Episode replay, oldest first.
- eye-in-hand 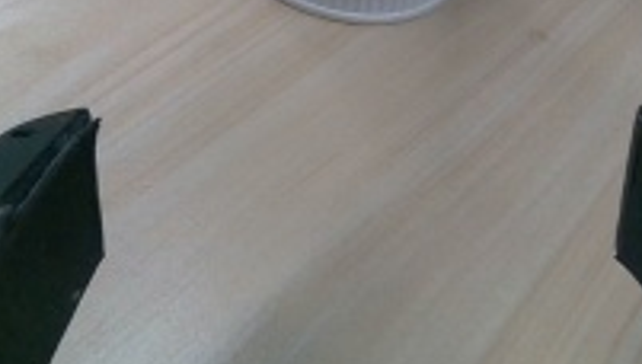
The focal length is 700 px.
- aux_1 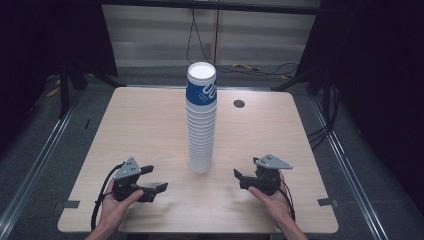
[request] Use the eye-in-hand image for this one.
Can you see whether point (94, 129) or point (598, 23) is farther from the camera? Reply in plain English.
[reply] It would be point (598, 23).
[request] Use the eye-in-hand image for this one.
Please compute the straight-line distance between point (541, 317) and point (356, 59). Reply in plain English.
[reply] About 8.8cm.
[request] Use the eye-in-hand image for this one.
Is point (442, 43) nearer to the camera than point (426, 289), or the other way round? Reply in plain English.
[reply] Point (426, 289), by the look of it.
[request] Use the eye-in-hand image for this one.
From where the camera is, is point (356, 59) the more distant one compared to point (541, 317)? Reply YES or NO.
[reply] YES
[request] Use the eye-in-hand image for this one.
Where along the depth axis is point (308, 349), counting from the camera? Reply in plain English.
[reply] About 15.3cm from the camera.
